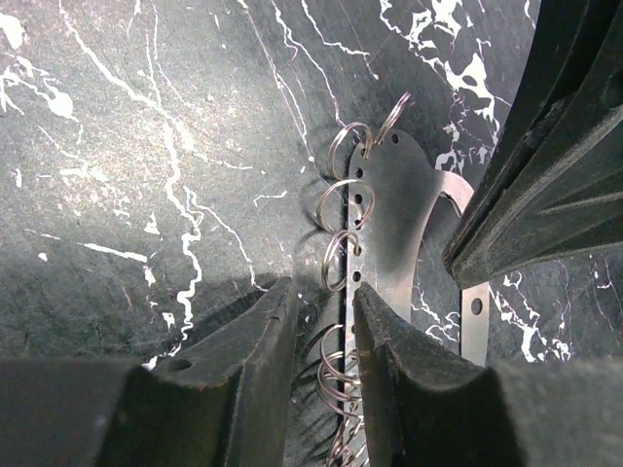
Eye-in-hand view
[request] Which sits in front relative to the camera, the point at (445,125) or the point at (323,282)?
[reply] The point at (323,282)
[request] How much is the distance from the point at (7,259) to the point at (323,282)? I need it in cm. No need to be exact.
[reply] Around 10 cm
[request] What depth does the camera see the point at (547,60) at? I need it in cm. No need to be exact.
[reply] Around 13 cm
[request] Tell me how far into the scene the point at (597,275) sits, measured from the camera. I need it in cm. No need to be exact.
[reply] Around 25 cm
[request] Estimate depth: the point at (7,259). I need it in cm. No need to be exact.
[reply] Around 12 cm
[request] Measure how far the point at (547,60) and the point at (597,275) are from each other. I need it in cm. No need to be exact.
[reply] Around 18 cm
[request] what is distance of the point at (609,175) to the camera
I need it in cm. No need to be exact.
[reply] Around 13 cm
